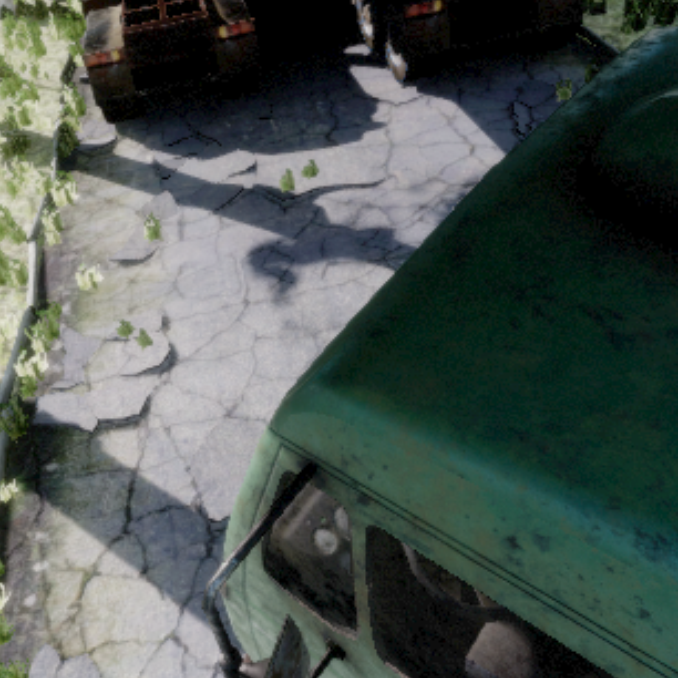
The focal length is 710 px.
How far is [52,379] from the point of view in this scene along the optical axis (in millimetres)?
7158

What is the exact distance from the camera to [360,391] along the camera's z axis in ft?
6.14

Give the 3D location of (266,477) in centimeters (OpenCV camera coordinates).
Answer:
(-23, 40, 221)

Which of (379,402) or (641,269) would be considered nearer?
(379,402)

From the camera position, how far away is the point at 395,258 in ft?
26.9

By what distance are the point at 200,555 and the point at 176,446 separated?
43.2 inches

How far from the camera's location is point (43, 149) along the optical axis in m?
11.1

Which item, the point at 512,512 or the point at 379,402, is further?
the point at 379,402

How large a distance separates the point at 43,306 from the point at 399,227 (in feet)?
14.4

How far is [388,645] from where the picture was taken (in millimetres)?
3286

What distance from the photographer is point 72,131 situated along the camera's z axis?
1069 centimetres

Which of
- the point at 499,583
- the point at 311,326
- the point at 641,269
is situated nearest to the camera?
the point at 499,583

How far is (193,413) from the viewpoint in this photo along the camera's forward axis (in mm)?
6738

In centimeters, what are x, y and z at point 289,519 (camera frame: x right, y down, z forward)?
(-22, 68, 287)

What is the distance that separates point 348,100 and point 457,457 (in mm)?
10420

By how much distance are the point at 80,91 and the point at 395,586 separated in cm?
1238

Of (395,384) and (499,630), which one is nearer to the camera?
(395,384)

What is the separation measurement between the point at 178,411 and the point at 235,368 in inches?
28.5

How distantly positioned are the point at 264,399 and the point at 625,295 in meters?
5.06

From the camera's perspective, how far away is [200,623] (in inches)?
210

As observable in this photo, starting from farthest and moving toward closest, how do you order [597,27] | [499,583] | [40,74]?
[40,74], [597,27], [499,583]

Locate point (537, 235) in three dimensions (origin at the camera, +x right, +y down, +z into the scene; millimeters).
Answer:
(586, -328, 2257)

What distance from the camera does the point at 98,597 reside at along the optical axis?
5.50 m
